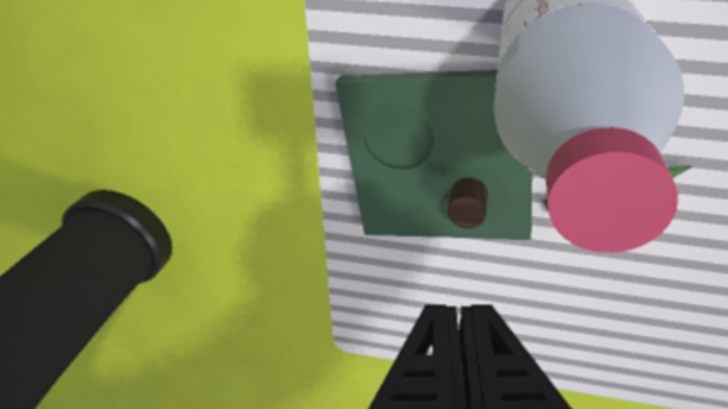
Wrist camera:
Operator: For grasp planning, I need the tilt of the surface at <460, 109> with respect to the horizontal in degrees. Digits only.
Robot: 0
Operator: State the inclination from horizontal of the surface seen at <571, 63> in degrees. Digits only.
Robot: 65
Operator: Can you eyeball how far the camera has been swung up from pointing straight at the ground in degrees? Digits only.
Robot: 39
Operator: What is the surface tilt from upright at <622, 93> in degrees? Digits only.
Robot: 25
